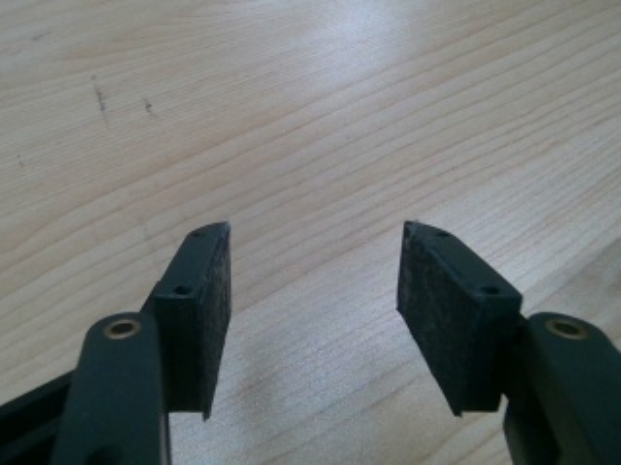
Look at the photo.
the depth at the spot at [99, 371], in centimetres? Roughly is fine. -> The camera is 6 cm from the spot at [99, 371].
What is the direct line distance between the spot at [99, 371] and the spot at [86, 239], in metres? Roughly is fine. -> It's about 0.12 m.
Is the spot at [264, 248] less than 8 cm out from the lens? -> no
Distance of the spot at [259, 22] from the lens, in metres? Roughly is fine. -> About 0.23 m from the camera.
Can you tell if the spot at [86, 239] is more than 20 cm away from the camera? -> no
